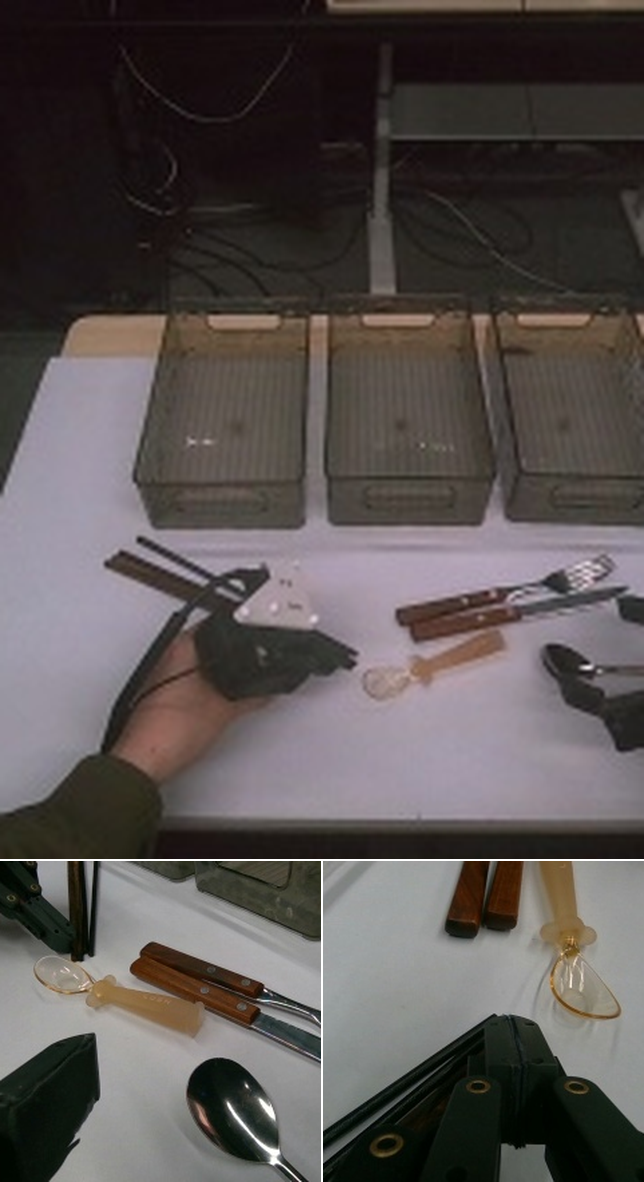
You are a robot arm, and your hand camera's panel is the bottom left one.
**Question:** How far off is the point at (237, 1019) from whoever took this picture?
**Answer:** 17 centimeters

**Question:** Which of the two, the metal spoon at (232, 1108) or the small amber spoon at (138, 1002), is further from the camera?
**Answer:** The small amber spoon

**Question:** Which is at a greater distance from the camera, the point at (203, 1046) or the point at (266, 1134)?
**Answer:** The point at (203, 1046)

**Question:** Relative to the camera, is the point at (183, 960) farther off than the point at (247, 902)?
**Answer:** No

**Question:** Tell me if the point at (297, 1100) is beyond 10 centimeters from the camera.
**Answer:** Yes

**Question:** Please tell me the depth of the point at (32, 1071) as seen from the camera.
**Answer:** 7 centimeters

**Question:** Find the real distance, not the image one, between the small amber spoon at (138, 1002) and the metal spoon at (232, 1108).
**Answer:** 9 centimeters

